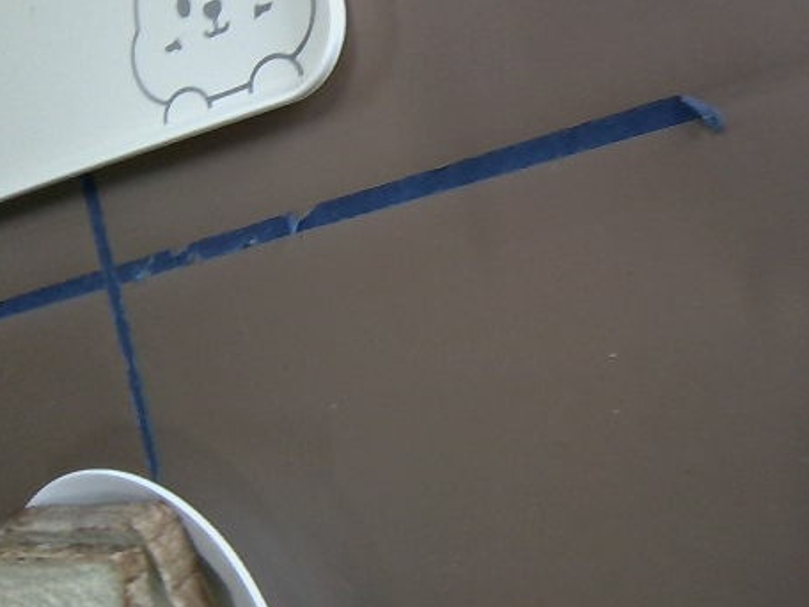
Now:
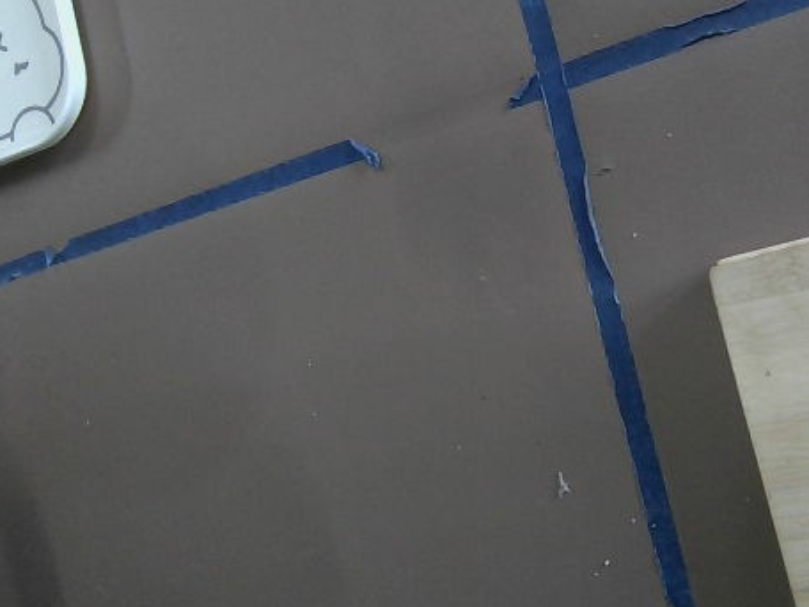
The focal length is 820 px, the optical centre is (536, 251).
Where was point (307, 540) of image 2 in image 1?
[603, 551]
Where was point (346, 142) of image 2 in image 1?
[676, 98]
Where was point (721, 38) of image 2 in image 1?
out of view
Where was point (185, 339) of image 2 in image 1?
[456, 319]
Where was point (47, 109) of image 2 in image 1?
[293, 57]
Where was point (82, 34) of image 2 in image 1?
out of view
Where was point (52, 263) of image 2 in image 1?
[295, 230]
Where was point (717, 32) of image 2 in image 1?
out of view
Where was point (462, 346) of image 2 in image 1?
out of view
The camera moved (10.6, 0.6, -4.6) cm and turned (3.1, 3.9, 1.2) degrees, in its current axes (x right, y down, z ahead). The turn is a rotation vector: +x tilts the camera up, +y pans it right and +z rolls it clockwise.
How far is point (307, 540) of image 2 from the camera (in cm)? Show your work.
In image 1: (603, 551)
Lens distortion: small
Corrected for the turn = (603, 551) rotated by (-3.1, -3.9, -1.2) degrees = (555, 600)
Shift in x = 555 - 307 = 248 px
Pixels from centre = 555 - 536 = 19 px
Depth = (focal length * move right - pixels from centre * move ahead) / shift = (820 * 10.6 - 19 * (-4.6)) / 248 = (8692 - (-87.4)) / 248 = 8779.4 / 248 = 35.4 cm
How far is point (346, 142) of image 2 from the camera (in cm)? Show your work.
In image 1: (676, 98)
Lens distortion: small
Corrected for the turn = (676, 98) rotated by (-3.1, -3.9, -1.2) degrees = (615, 142)
Shift in x = 615 - 346 = 269 px
Pixels from centre = 615 - 536 = 79 px
Depth = (focal length * move right - pixels from centre * move ahead) / shift = (820 * 10.6 - 79 * (-4.6)) / 269 = (8692 - (-363.4)) / 269 = 9055.4 / 269 = 33.7 cm
